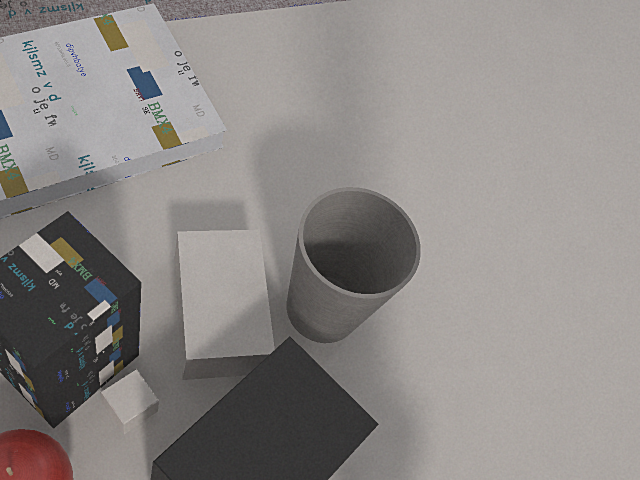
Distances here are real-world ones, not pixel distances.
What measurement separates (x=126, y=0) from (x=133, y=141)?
4.117 ft

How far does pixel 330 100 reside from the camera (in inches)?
27.76

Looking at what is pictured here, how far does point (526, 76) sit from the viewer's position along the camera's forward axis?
30.69 inches

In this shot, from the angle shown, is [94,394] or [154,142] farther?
[154,142]

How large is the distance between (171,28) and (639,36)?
1.728 feet

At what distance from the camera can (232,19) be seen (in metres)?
0.727

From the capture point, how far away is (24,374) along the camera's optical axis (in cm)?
44.2

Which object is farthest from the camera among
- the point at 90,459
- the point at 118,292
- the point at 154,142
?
the point at 154,142

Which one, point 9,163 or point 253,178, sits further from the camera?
point 253,178

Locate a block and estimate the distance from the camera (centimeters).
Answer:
[221, 303], 53.4 centimeters

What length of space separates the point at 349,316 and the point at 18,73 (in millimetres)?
341

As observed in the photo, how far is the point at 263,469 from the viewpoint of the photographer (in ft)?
1.441

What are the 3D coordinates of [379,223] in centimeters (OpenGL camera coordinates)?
(4.3, 1.2, -54.0)

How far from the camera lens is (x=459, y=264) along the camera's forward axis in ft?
2.126

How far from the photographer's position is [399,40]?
2.506 feet

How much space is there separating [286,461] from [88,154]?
29.5 cm

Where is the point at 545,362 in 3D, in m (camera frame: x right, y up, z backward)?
(0.187, -0.102, -0.620)

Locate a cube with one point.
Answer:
(129, 401)

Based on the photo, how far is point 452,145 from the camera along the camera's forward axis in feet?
2.334
